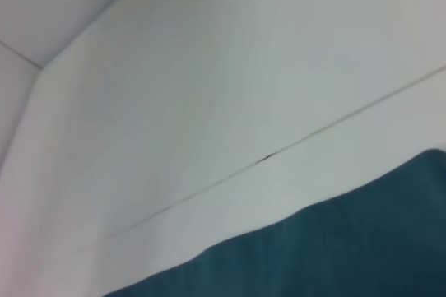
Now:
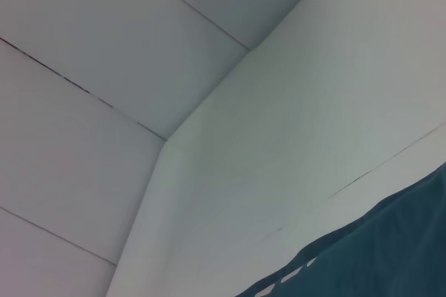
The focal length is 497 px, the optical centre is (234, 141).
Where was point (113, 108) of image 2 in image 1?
out of view
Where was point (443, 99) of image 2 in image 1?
[373, 75]
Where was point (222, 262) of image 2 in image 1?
[113, 229]
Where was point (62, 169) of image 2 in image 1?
out of view
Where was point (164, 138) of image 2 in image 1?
[40, 66]
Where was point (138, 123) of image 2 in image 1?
[7, 47]
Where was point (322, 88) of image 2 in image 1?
[232, 37]
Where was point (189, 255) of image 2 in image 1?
[73, 214]
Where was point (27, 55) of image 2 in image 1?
out of view
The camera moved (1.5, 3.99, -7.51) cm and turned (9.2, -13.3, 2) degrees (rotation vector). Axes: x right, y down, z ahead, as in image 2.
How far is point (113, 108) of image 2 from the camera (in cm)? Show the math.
Same point in image 1: out of view, so can't triangulate
Depth ≈ 125.7 cm
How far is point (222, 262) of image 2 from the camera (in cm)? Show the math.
Same point in image 1: (113, 229)
Lens distortion: small
With the camera's turn undone = (113, 229) rotated by (-9.2, 13.3, -2) degrees = (233, 313)
Disparity in y = 313 − 262 = 51 px
Pixels from centre = 313 − 141 = 172 px
Depth = (focal length × move down − pixels from centre × move ahead) / disparity = (497 × 3.99 − 172 × (-7.51)) / 51 = (1983.03 − (-1291.72)) / 51 = 3274.75 / 51 = 64.2 cm
